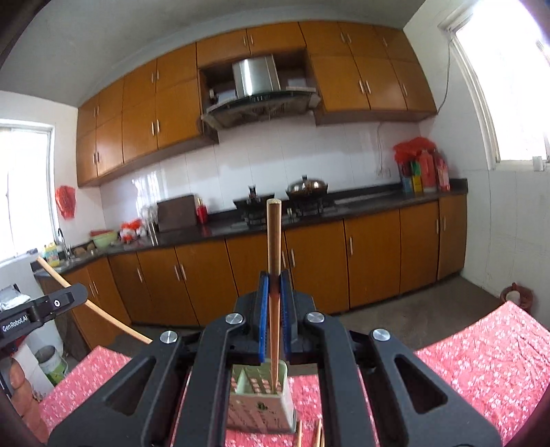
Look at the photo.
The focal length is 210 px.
The distance between the camera and the spot at [309, 75] comes out to 144 centimeters.
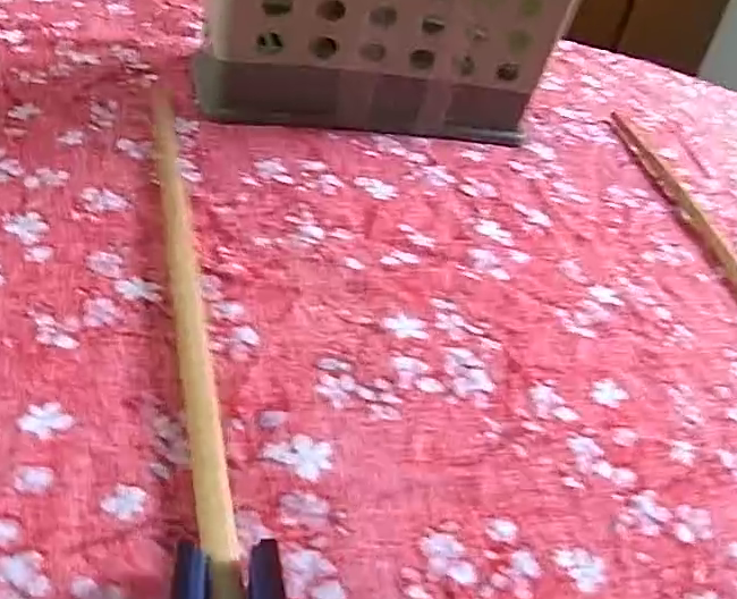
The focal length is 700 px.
The distance between the camera and the spot at [17, 403] comes out to 14 centimeters.
